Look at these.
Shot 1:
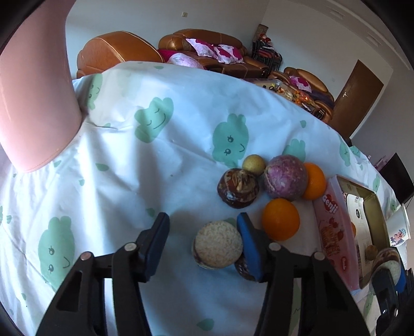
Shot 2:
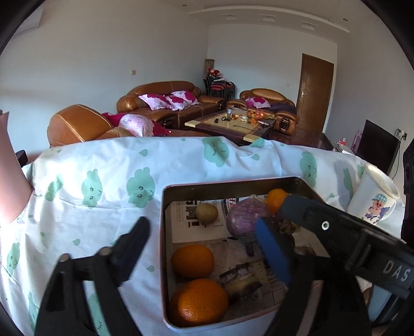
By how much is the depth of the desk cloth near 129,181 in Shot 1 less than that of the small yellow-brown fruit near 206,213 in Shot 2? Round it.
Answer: 6 cm
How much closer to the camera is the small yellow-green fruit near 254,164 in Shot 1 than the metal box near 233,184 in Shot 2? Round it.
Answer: 4 cm
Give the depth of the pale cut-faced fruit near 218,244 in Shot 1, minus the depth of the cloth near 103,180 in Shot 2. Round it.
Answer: -12 cm
